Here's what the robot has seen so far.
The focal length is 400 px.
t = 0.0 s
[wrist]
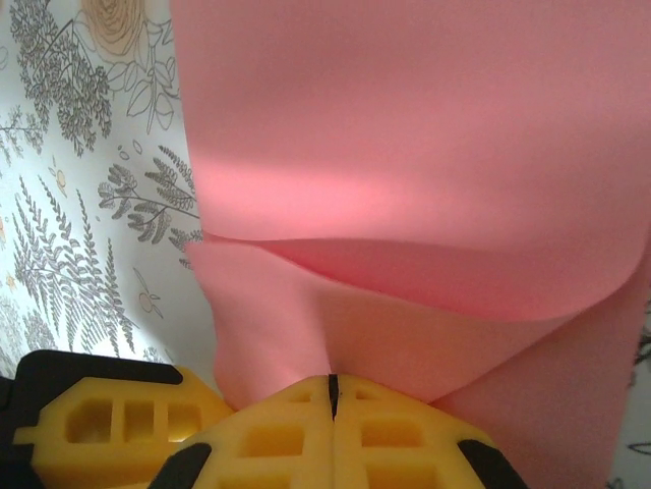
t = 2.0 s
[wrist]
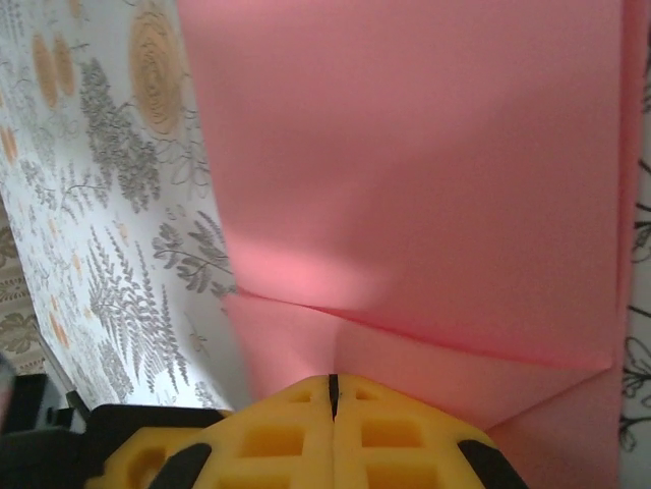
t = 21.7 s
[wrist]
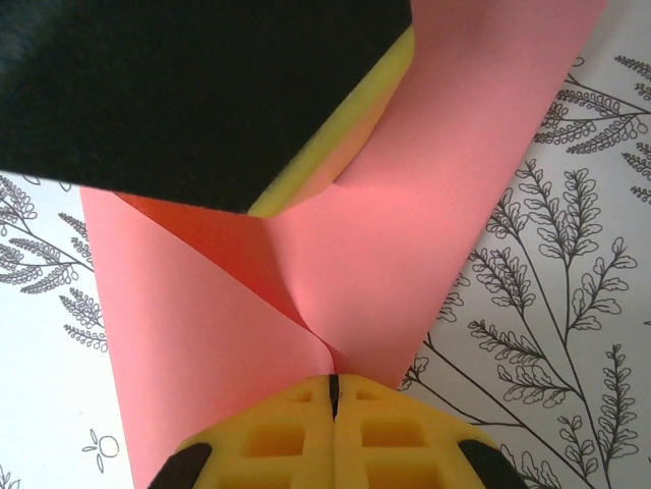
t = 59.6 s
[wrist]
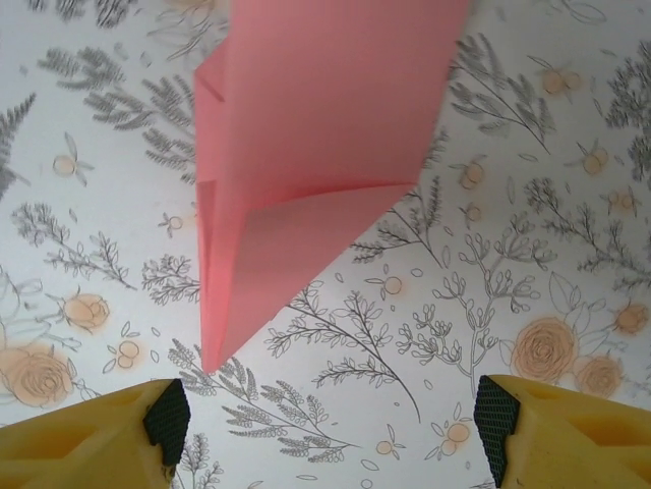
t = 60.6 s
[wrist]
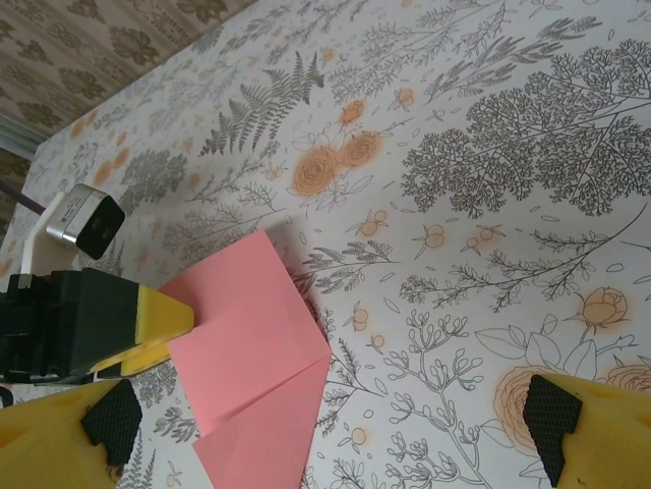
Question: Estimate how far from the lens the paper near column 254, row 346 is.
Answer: about 257 millimeters

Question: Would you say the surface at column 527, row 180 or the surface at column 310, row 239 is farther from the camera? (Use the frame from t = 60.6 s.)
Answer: the surface at column 310, row 239

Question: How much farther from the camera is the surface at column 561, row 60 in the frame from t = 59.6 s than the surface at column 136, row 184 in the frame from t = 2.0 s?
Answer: 27 millimeters

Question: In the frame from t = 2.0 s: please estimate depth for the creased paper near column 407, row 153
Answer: about 73 millimeters

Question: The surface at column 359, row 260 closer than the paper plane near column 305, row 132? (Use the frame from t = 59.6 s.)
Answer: no

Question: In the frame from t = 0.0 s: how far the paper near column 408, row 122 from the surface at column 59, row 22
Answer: about 144 millimeters

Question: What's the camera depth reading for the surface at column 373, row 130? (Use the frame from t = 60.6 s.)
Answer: about 301 millimeters

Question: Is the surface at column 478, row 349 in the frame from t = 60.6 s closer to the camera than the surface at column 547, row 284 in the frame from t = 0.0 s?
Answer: no

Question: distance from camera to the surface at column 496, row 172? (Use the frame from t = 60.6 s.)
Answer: about 238 millimeters

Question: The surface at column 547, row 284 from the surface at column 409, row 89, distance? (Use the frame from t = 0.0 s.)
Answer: about 38 millimeters

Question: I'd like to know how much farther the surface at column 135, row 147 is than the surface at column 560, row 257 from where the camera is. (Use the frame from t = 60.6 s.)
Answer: about 306 millimeters

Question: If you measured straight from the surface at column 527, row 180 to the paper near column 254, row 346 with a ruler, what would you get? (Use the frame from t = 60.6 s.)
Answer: about 194 millimeters

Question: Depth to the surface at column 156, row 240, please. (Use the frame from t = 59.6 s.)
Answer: about 181 millimeters

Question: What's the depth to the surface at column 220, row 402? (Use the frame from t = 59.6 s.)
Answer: about 197 millimeters

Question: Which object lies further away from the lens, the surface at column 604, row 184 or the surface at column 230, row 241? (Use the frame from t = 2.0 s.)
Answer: the surface at column 230, row 241

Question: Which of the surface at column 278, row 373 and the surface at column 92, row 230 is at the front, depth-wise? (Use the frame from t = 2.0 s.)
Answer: the surface at column 278, row 373

